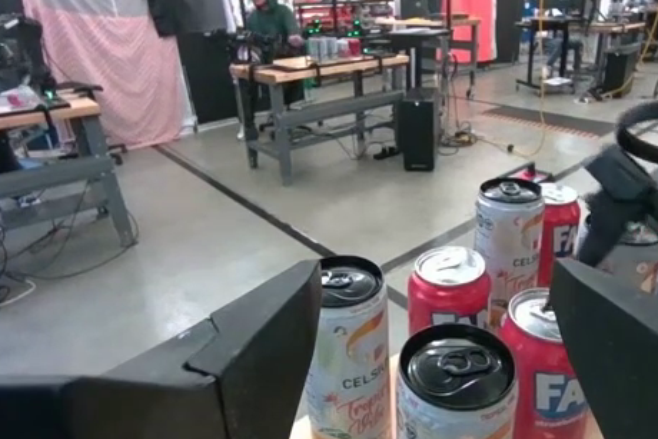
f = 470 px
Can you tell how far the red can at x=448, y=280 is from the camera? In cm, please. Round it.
34 cm
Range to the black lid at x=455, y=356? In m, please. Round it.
0.22 m
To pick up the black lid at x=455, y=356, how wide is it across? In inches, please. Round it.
2 in
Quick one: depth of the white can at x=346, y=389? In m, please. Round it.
0.28 m
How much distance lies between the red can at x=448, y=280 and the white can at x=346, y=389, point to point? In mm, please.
105 mm
